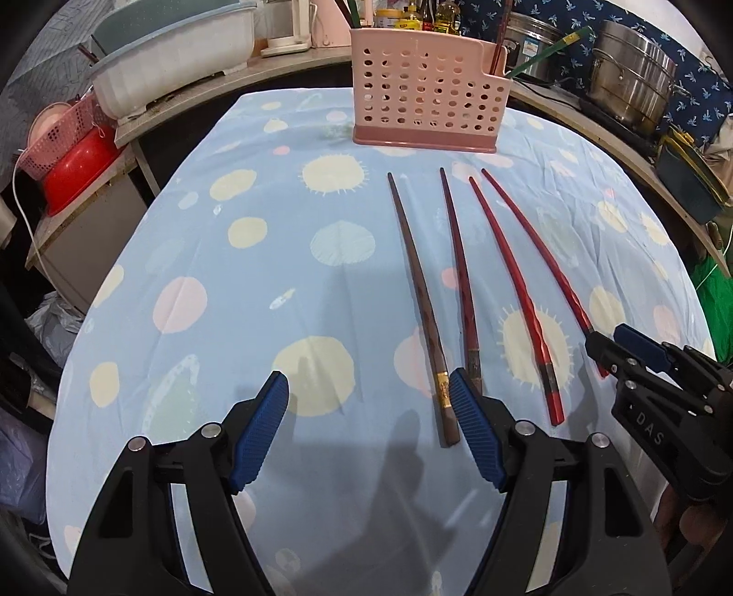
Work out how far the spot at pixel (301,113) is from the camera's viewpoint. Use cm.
35.5 cm.

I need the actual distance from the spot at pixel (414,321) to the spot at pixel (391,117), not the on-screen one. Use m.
0.244 m.

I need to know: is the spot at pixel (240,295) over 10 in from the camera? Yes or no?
No.

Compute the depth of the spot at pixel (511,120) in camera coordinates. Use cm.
35.3 cm.

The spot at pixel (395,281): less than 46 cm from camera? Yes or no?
Yes.

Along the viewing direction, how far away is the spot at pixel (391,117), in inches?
10.8 in.

